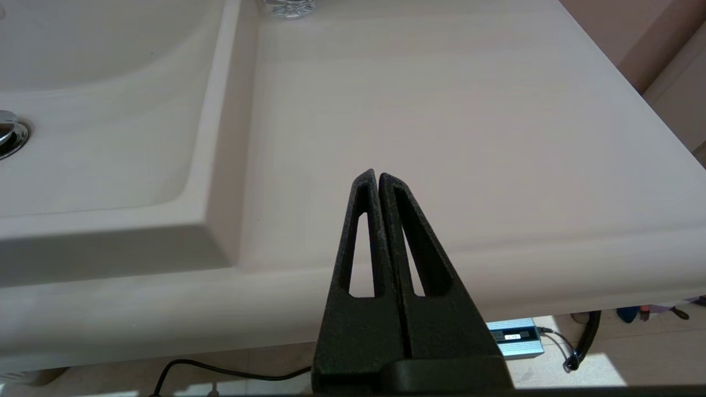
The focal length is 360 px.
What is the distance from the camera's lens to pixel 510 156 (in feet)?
0.977

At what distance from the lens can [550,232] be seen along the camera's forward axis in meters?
0.255

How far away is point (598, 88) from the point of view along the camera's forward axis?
343 millimetres

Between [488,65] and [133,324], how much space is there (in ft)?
1.251

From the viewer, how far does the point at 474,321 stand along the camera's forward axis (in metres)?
0.075

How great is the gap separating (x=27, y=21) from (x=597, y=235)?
595mm

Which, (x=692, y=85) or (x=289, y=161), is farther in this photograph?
(x=692, y=85)

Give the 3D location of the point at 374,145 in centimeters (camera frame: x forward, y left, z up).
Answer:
(30.8, -1.9, 4.5)

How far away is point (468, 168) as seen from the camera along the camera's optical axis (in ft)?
0.956

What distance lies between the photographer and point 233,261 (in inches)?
9.26

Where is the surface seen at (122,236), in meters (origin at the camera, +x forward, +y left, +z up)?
(0.195, 0.126, -0.021)

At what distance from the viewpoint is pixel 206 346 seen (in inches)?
9.34

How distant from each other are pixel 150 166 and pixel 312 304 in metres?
0.217

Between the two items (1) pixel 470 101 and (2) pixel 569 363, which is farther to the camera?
(2) pixel 569 363

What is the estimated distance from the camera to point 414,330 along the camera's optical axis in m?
0.072

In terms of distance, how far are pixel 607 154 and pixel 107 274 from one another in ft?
1.260

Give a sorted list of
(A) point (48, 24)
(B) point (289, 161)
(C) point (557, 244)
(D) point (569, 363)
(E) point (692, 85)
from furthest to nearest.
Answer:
(D) point (569, 363) > (E) point (692, 85) > (A) point (48, 24) > (B) point (289, 161) > (C) point (557, 244)

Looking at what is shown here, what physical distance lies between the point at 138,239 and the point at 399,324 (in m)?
0.179

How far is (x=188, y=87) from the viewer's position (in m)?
0.387

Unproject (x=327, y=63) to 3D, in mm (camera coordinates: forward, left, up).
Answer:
(380, 26, 142)

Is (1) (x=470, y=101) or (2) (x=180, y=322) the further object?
(1) (x=470, y=101)

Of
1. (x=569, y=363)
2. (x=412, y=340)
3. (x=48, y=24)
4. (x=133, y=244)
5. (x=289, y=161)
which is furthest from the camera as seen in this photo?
(x=569, y=363)

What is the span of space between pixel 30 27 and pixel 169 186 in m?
0.285
